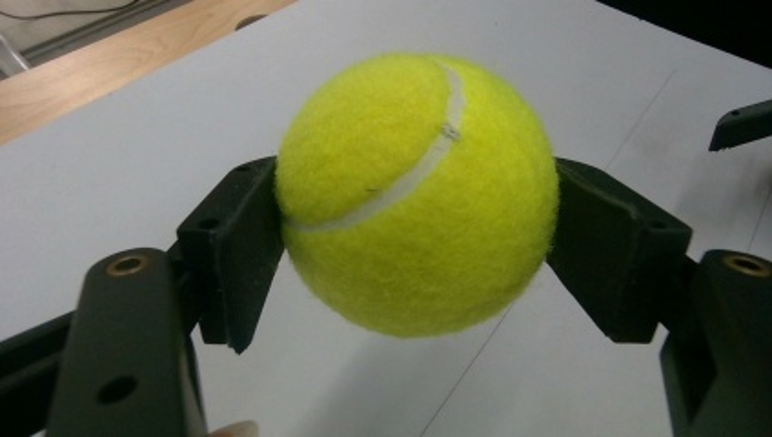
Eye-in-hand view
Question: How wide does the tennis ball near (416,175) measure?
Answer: 6.6 cm

